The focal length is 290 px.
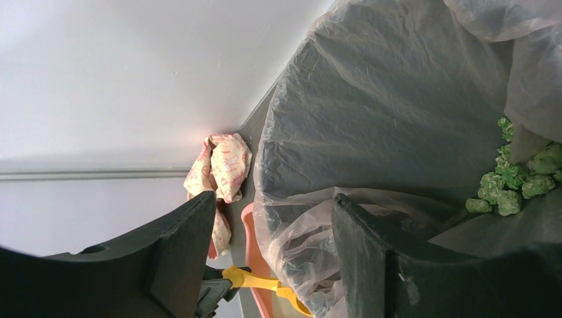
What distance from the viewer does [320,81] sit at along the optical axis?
24.2 cm

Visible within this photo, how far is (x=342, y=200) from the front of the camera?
5.09 inches

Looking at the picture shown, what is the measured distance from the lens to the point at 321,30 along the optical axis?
0.207 m

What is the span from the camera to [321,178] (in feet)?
0.901

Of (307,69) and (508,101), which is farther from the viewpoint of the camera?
(307,69)

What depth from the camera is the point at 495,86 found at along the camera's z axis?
200mm

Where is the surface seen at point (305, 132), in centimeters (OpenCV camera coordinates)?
(2.6, -2.8, 26.3)

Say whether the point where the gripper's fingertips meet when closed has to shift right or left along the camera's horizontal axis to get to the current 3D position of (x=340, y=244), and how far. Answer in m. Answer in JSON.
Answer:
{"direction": "right", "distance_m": 0.031}

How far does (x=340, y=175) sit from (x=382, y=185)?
0.149 ft

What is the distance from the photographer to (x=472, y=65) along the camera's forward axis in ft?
0.619

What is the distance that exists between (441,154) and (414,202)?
0.055m

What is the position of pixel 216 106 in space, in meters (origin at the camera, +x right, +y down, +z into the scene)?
(-0.167, -0.152, 0.785)

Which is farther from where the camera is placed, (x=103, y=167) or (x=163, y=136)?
(x=103, y=167)

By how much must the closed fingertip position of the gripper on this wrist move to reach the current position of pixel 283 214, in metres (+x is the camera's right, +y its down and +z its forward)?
(0.008, 0.029, 0.107)

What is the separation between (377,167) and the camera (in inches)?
10.91

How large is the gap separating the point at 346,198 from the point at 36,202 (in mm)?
1001

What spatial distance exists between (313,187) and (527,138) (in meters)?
0.178

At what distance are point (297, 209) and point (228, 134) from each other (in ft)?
2.277

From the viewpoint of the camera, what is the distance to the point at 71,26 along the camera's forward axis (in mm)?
492

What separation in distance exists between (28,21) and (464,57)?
2.060ft

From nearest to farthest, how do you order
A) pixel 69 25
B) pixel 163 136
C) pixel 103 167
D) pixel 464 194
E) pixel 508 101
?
pixel 508 101 → pixel 464 194 → pixel 69 25 → pixel 163 136 → pixel 103 167

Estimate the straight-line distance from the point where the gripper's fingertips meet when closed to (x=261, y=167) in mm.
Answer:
120

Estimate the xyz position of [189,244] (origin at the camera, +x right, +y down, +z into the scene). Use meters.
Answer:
(-0.033, 0.030, 0.106)

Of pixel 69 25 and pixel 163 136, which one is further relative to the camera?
pixel 163 136

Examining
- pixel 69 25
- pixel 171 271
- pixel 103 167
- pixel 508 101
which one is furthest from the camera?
pixel 103 167

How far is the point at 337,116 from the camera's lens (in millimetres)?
261

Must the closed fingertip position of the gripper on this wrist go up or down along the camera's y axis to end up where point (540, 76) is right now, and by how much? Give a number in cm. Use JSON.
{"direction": "up", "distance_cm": 5.4}
